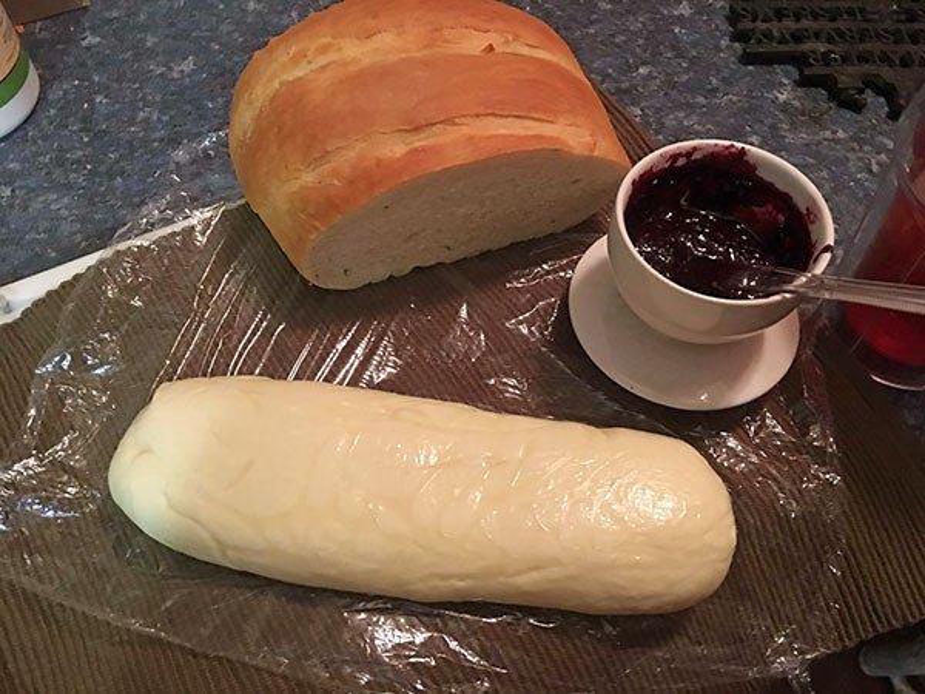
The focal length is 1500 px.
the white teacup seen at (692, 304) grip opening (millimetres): 90
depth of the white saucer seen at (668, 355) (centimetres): 65
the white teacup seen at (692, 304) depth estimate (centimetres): 60
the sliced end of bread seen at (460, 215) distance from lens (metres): 0.66
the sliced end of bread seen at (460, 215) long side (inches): 6
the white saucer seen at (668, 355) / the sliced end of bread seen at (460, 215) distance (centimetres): 11
